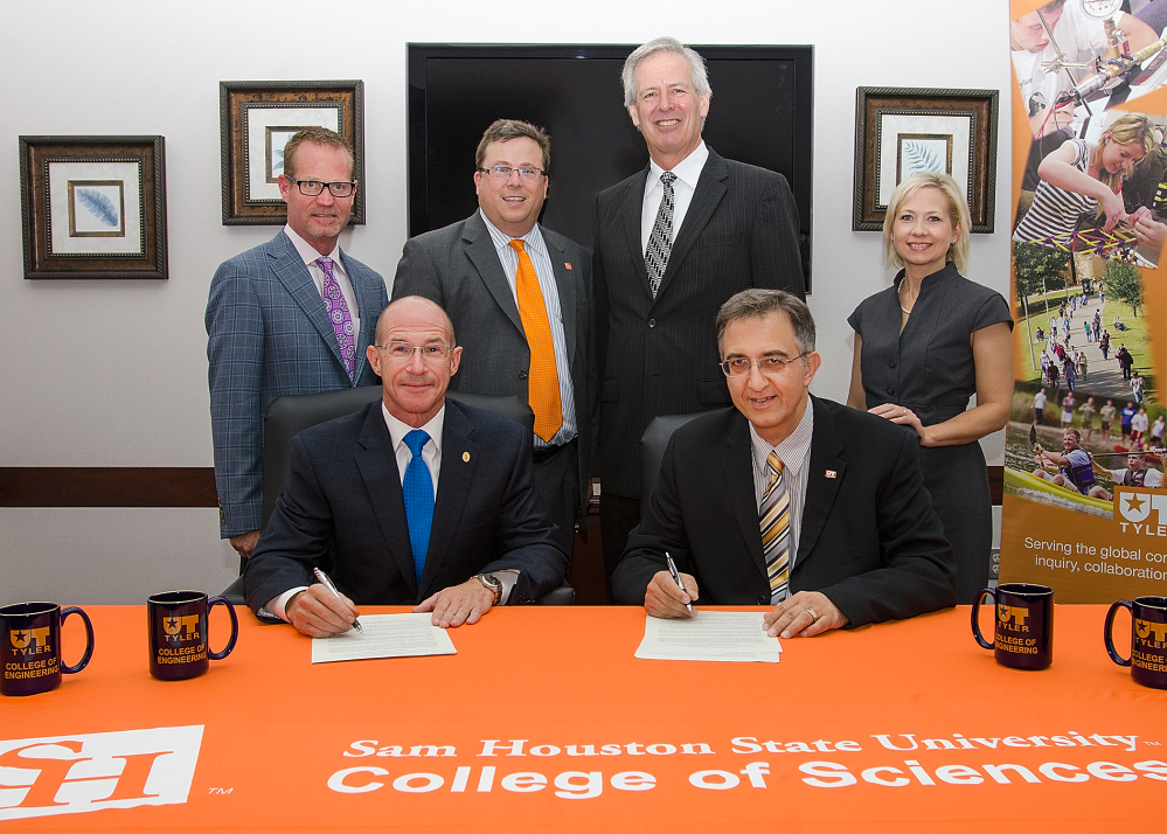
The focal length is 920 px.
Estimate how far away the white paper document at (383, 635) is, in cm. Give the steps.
Edge pixels: (312, 640), (446, 631)
True size ≈ 21.8 cm
Size in pixels = √((446 − 312)² + (640 − 631)²) = 134 px
Depth = focal length × true size ÷ size in pixels = 920 × 21.8 ÷ 134 = 149.7 cm
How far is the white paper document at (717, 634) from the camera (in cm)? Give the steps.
Edge pixels: (638, 646), (782, 650)
True size ≈ 23.3 cm
Size in pixels = √((782 − 638)² + (650 − 646)²) = 144 px
Depth = focal length × true size ÷ size in pixels = 920 × 23.3 ÷ 144 = 148.9 cm
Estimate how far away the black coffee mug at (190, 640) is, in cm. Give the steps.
Edge pixels: (148, 634), (237, 634)
True size ≈ 12.9 cm
Size in pixels = 237 − 148 = 89 px
Depth = focal length × true size ÷ size in pixels = 920 × 12.9 ÷ 89 = 133.3 cm
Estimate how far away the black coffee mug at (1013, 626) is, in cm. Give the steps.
Edge pixels: (1013, 583), (1013, 668)
True size ≈ 12.5 cm
Size in pixels = 668 − 583 = 85 px
Depth = focal length × true size ÷ size in pixels = 920 × 12.5 ÷ 85 = 135.3 cm
